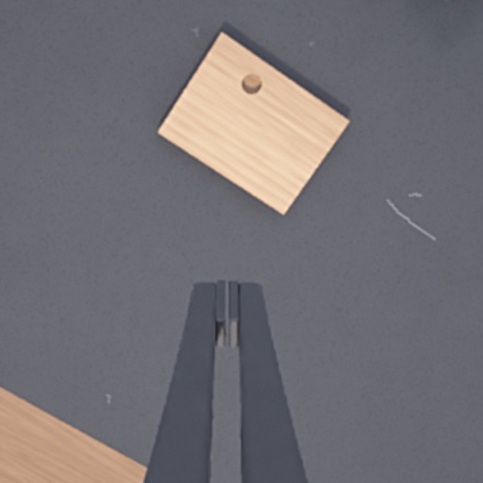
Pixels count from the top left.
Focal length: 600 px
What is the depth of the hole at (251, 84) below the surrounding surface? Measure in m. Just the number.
0.005
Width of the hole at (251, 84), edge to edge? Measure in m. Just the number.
0.010
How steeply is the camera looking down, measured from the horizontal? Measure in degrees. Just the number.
73
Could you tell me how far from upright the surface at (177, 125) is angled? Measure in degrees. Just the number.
90
